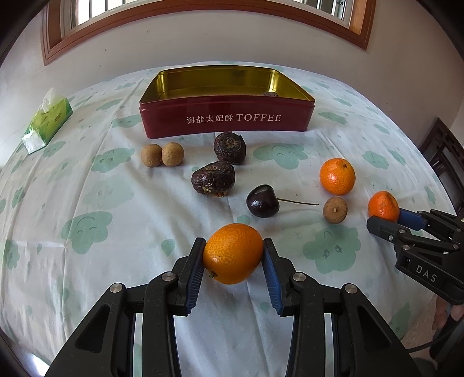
**Starting at the camera, which would the arm touch after the shorter straight move, the orange at (232, 253) or the dark wrinkled fruit at (229, 144)?
A. the dark wrinkled fruit
B. the orange**
B

**To crop the orange at (232, 253) out of the photo while keeping the dark wrinkled fruit at (229, 144), which edge should you trim from: bottom or top?
A. bottom
B. top**
A

